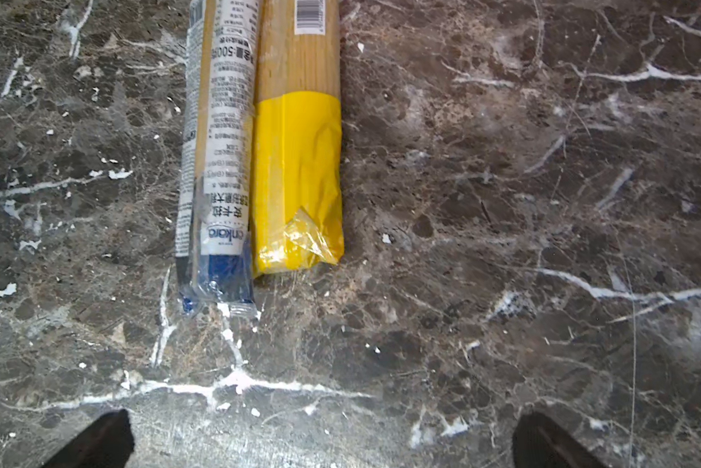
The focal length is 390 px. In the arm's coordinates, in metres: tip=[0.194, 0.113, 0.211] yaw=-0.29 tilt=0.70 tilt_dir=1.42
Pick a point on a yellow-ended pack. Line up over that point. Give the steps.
Yellow-ended pack: at (296, 149)
Where the gripper would land: (347, 347)
Offset right in the picture ≈ -0.034 m
Offset up in the picture ≈ 0.134 m
Picture right, in the arm's axes = (cos(yaw), sin(yaw)) = (cos(-0.29), sin(-0.29)) = (0.958, -0.286)
Picture up, in the arm's axes = (-sin(yaw), cos(yaw)) = (0.286, 0.958)
Move = offset right × picture right + offset up × picture up = -0.034 × (0.958, -0.286) + 0.134 × (0.286, 0.958) = (0.006, 0.138) m
Goal = tip + move = (0.194, 0.113) + (0.006, 0.138) = (0.200, 0.251) m
Distance to move = √(0.006² + 0.138²) = 0.138 m
Lined up already (within 0.02 m)? 0.138 ≥ 0.02, so no
